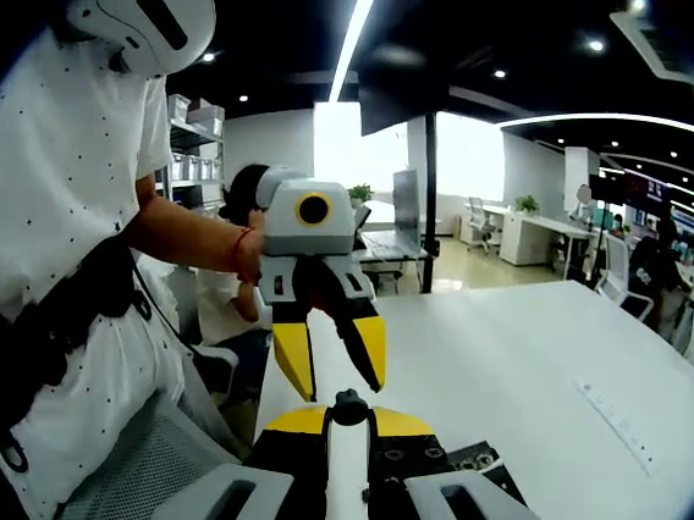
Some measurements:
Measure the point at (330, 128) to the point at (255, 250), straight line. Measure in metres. 4.38 metres
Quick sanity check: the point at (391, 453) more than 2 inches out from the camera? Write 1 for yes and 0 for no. 1
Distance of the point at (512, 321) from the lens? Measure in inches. 22 inches
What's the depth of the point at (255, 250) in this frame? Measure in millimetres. 254 millimetres
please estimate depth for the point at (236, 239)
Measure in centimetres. 28 centimetres
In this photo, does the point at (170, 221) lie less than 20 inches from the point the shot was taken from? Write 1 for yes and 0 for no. 1
